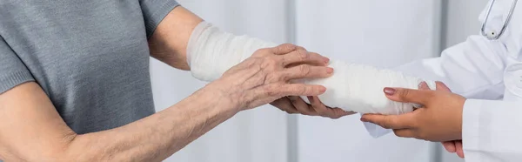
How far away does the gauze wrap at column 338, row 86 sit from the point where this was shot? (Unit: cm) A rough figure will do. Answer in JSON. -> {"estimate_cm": 130}
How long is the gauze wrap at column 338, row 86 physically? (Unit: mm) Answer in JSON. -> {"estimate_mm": 340}
